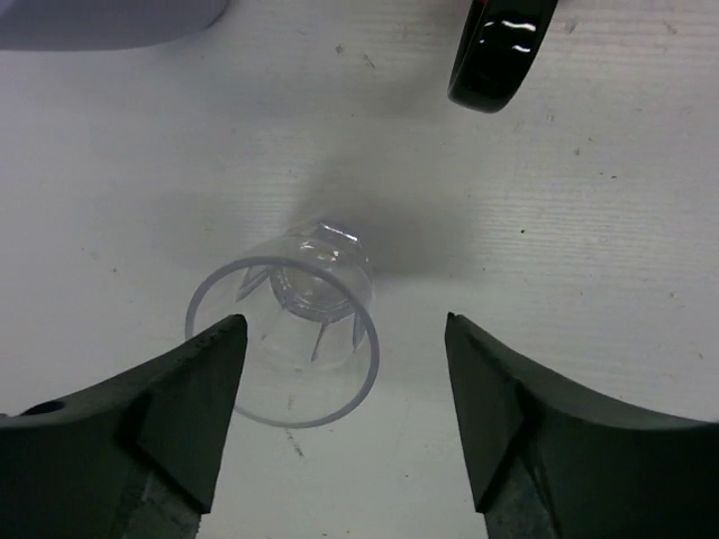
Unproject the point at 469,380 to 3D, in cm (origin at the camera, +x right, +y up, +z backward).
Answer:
(2.8, -2.9, -11.9)

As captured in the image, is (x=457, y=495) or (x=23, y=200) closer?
(x=23, y=200)

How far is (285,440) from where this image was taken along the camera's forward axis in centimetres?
25.0

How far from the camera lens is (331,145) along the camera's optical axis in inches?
7.24

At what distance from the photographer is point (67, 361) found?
0.811ft

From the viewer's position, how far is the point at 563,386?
0.09 meters

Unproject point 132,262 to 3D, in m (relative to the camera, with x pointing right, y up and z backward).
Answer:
(-0.117, 0.005, -0.217)

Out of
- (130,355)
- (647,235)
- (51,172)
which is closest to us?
(647,235)

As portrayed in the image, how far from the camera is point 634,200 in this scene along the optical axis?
0.18 meters

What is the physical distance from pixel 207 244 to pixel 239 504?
0.17 m

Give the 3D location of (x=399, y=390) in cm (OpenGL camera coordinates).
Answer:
(1.7, -6.1, -22.7)

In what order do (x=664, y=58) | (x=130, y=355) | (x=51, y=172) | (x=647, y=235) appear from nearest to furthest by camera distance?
(x=664, y=58) < (x=647, y=235) < (x=51, y=172) < (x=130, y=355)

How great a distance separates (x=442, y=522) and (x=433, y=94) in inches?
9.35

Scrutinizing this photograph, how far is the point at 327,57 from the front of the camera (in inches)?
6.74

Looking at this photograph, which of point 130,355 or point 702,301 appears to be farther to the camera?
point 130,355

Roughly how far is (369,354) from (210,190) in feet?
0.36

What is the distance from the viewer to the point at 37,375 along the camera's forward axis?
254 millimetres

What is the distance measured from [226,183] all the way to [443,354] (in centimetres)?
13.0

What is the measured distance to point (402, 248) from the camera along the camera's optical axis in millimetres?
197

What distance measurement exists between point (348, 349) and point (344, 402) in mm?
33

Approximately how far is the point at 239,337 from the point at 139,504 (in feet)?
0.22

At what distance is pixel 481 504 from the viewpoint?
104mm
